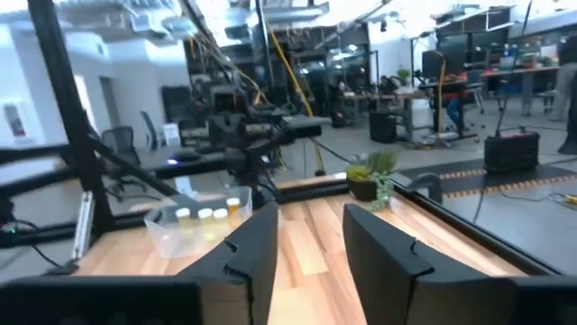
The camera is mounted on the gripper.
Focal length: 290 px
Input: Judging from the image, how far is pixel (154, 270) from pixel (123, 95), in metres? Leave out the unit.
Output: 4.58
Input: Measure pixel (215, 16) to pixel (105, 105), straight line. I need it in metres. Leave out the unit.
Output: 2.11
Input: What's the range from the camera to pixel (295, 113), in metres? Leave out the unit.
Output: 1.60
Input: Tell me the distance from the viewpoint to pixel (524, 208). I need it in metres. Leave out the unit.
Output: 2.27
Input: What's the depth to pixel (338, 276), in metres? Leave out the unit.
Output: 0.44
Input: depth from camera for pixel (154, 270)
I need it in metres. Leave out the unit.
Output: 0.51
